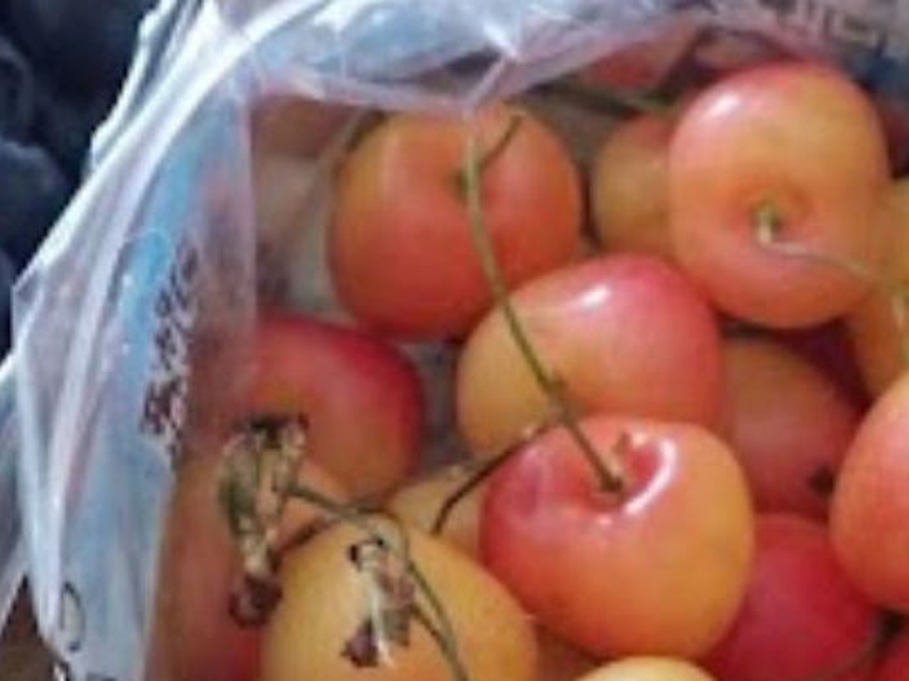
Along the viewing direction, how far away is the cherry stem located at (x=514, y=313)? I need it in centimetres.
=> About 39.9 cm.
